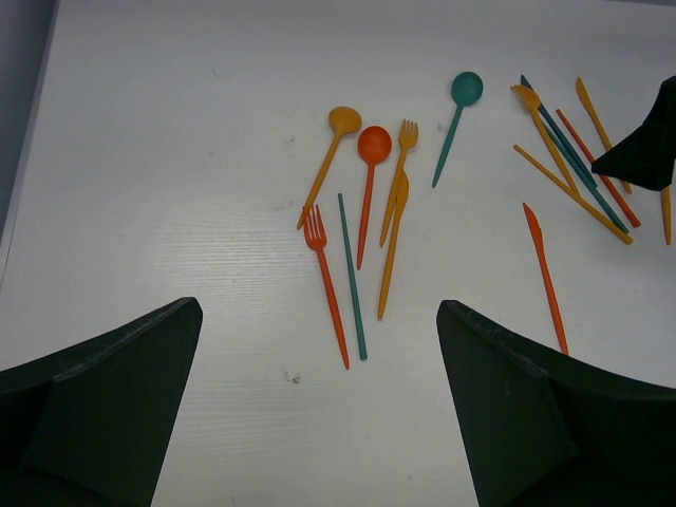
Operator: Find the left/right offset of the red spoon at [372, 148] relative to the tips of the gripper. Roughly is fine.
Robot: right by 5 centimetres
Operator: What's the distance from the claw tips to the red fork at [329, 286]? Roughly is fine.
Robot: about 28 centimetres
Operator: Forward distance along the gripper's axis, fingertips to the red spoon at [372, 148]? Roughly is fine.
Robot: about 33 centimetres
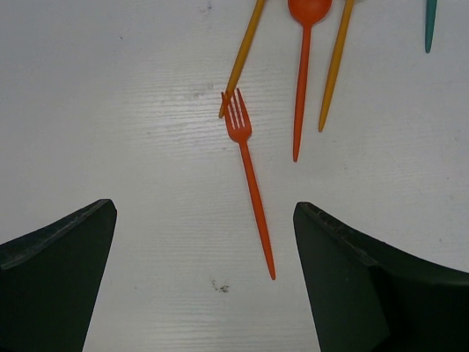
Operator: Find the left/right offset of the yellow-orange spoon relative to the tips of the gripper. Roughly is fine.
Robot: right by 4 centimetres
Operator: What's the distance from the claw tips to the red-orange fork? Roughly is fine.
Robot: about 17 centimetres
Operator: Forward distance along the gripper's axis, fingertips to the yellow-orange spoon? Roughly is fine.
Robot: about 23 centimetres
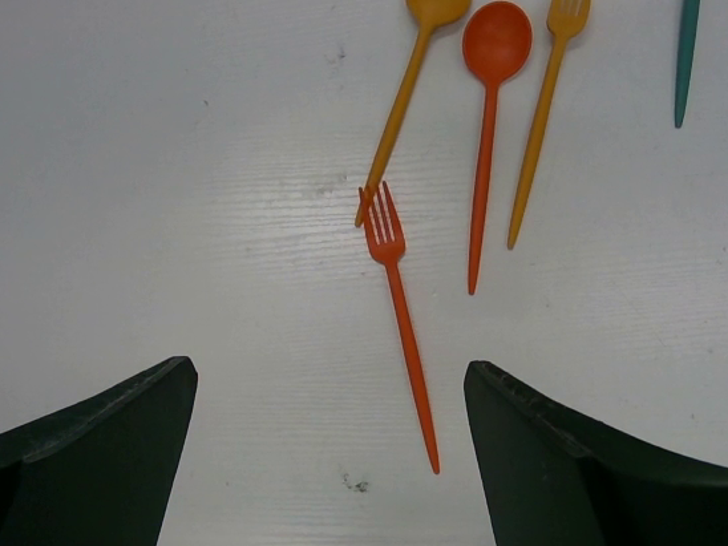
Operator: Find the left/right offset of the yellow spoon at [411, 76] relative to the tips of the gripper. Roughly is fine.
Robot: right by 4 centimetres
Operator: What's the distance from the claw tips to the red spoon at [489, 117]? Roughly is fine.
Robot: about 23 centimetres
Operator: Forward distance along the gripper's axis, fingertips to the red-orange fork at [400, 316]? Roughly is fine.
Robot: about 12 centimetres
